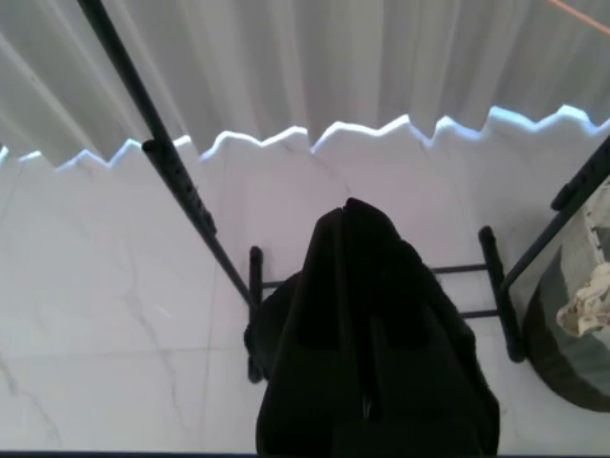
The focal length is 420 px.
> what is distance of point (x=197, y=68) to the camera
[m] Number only.
1.28
> what is distance of point (x=446, y=76) to the camera
[m] Number only.
1.29
> what is distance of point (x=76, y=157) to the camera
[m] Number only.
1.53
